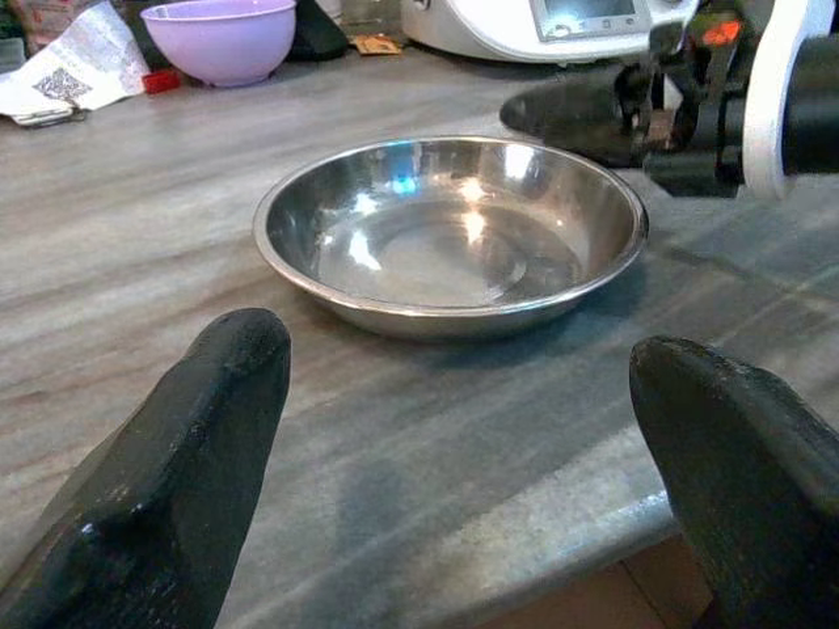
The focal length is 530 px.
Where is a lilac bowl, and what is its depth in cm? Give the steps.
Position in the image: (226, 42)
Opposite edges: (155, 43), (291, 43)
Apparent span = 291 - 155 = 136 px
Actual span ~ 11.8 cm
Depth = focal length * actual span / apparent span = 530 * 11.8 / 136 = 46.0 cm
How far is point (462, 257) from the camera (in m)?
0.23
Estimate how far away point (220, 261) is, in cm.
24.0
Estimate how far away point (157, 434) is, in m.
0.06
